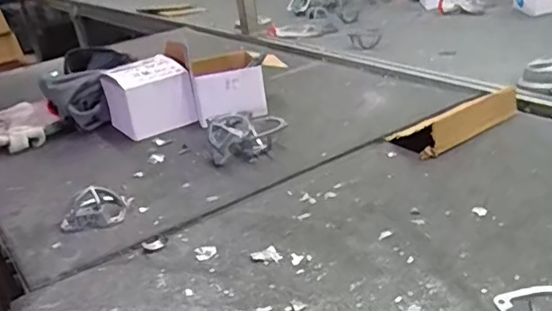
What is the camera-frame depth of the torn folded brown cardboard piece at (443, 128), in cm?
89.7
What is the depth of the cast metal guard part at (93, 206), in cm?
76.6
